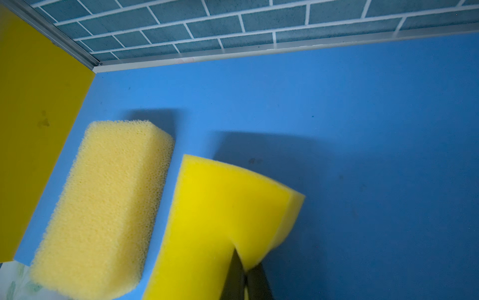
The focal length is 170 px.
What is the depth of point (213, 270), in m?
0.08
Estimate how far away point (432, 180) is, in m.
0.10
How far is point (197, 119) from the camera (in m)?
0.15
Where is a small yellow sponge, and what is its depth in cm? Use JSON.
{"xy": [88, 261], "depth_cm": 10.6}
